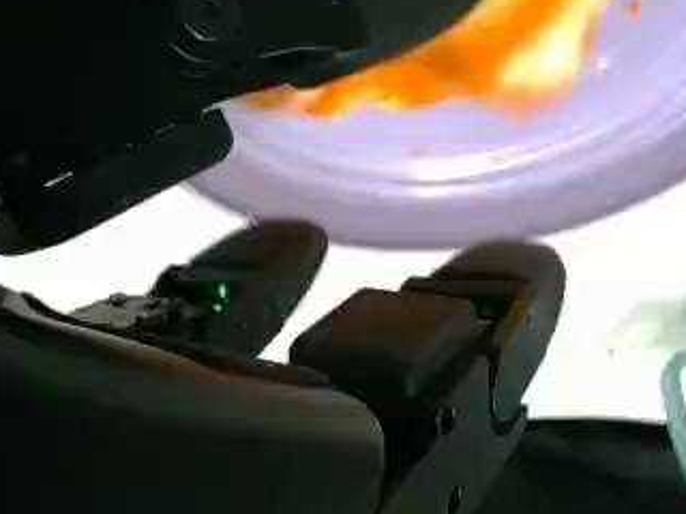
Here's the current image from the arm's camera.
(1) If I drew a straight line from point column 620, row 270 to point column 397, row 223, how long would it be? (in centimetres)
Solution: My estimate is 12.2 centimetres.
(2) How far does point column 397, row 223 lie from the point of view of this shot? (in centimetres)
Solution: Around 27.5 centimetres.
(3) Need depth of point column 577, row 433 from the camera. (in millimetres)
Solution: That's 814 millimetres.
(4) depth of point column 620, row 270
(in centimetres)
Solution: I'd say 34.6 centimetres.
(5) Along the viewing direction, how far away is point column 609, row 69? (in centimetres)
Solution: I'd say 24.1 centimetres.
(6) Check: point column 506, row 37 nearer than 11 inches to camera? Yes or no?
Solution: yes
